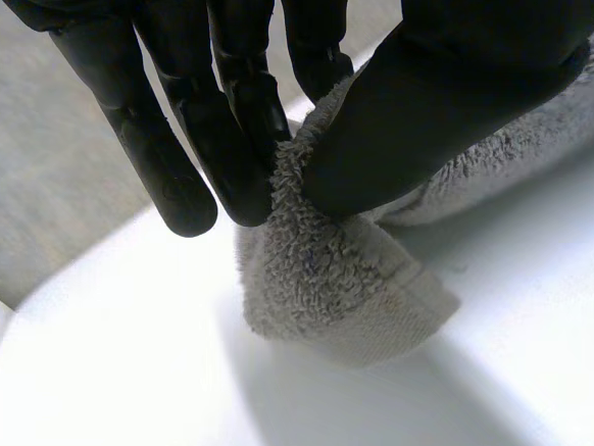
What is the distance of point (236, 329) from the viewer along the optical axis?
34.7cm

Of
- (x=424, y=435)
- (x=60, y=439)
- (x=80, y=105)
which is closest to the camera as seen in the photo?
(x=424, y=435)

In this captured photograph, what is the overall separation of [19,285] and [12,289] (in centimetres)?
1.0

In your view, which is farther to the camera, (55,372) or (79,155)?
(79,155)

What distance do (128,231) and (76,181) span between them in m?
0.094

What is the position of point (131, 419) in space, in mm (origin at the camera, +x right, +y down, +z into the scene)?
(-135, 160, 321)

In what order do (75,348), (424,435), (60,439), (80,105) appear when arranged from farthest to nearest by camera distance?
(80,105), (75,348), (60,439), (424,435)

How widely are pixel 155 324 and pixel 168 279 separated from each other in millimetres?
58

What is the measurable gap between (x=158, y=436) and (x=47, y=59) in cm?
44.5

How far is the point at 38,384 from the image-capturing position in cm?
38.9

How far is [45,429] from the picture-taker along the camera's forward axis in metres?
0.343

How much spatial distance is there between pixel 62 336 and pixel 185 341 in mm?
174

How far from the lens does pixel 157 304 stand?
1.347ft

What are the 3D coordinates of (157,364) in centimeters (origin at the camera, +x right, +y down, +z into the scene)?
(-12.3, 12.6, 35.1)

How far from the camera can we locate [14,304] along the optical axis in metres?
0.547

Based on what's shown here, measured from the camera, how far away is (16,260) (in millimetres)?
538

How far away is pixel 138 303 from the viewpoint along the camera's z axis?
1.390ft

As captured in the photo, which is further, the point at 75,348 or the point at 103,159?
the point at 103,159

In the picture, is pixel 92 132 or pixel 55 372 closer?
pixel 55 372

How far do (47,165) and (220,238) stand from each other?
0.865ft

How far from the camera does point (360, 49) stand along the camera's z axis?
24.40 inches

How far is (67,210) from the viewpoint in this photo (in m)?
0.541

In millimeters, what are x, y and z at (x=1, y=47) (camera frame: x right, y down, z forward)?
(-340, -202, 461)
